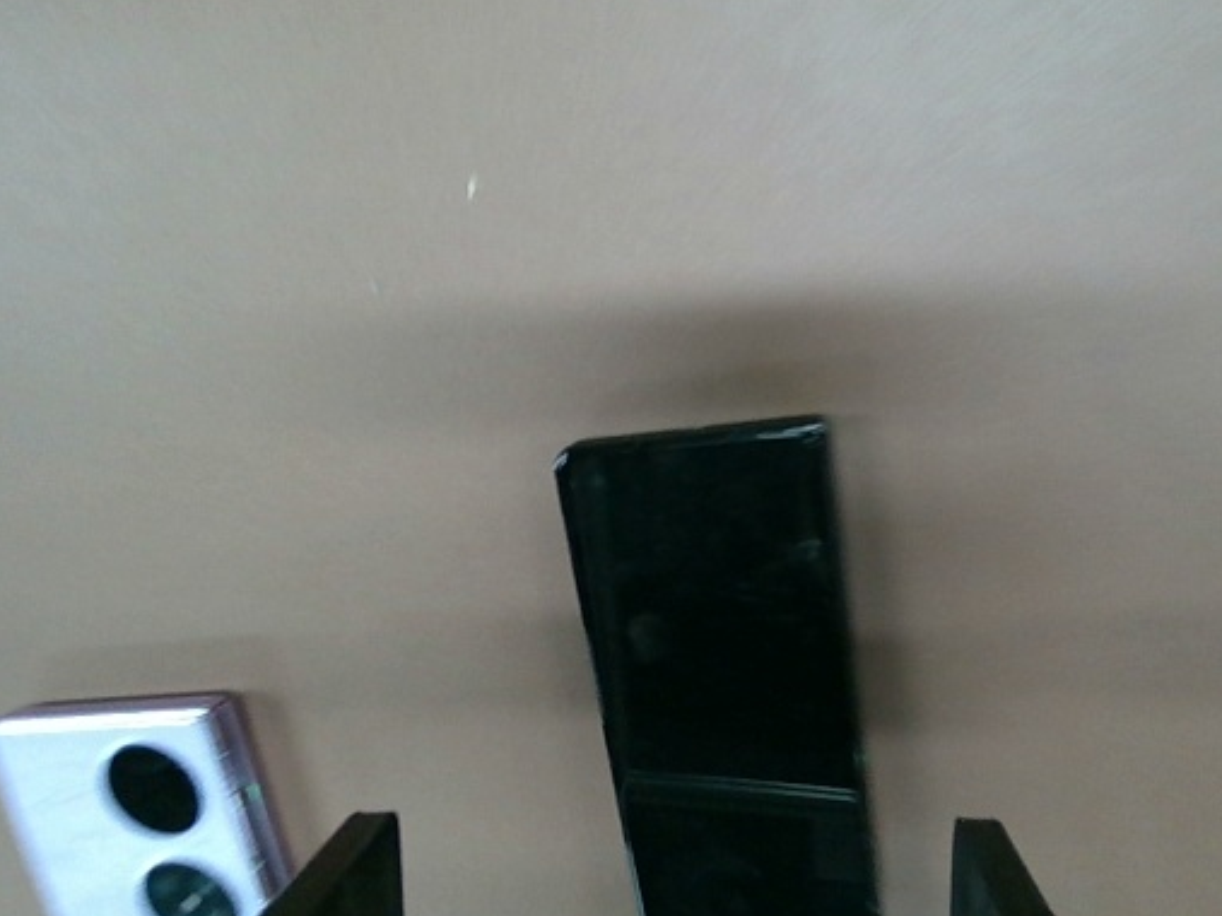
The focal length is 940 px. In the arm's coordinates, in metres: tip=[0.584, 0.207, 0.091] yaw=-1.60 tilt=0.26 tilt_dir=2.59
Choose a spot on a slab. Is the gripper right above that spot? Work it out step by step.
Slab: pixel (719, 668)
Going straight down, the gripper lands at: (736, 637)
Gap right in the image ≈ -0.005 m
Gap up in the image ≈ -0.009 m
Image right, in the arm's axes = (cos(yaw), sin(yaw)) = (cos(-1.60), sin(-1.60)) = (-0.029, -1.000)
Image up, in the arm's axes = (-sin(yaw), cos(yaw)) = (1.000, -0.029)
Move = gap right × image right + gap up × image up = -0.005 × (-0.029, -1.000) + (-0.009) × (1.000, -0.029) = (-0.009, 0.005) m
Goal = tip + move = (0.584, 0.207) + (-0.009, 0.005) = (0.575, 0.212) m
Length of the move = √((-0.009)² + 0.005²) = 0.010 m
Lined up (within 0.02 m)? 0.010 < 0.02, so yes
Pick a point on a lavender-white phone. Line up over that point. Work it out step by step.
Lavender-white phone: pixel (136, 828)
Going straight down, the gripper lands at: (736, 637)
Gap right in the image ≈ -0.186 m
Gap up in the image ≈ -0.072 m
Image right, in the arm's axes = (cos(yaw), sin(yaw)) = (cos(-1.60), sin(-1.60)) = (-0.029, -1.000)
Image up, in the arm's axes = (-sin(yaw), cos(yaw)) = (1.000, -0.029)
Move = gap right × image right + gap up × image up = -0.186 × (-0.029, -1.000) + (-0.072) × (1.000, -0.029) = (-0.067, 0.188) m
Goal = tip + move = (0.584, 0.207) + (-0.067, 0.188) = (0.517, 0.395) m
Length of the move = √((-0.067)² + 0.188²) = 0.200 m
Lined up before the move (within 0.02 m)? 0.200 ≥ 0.02, so no
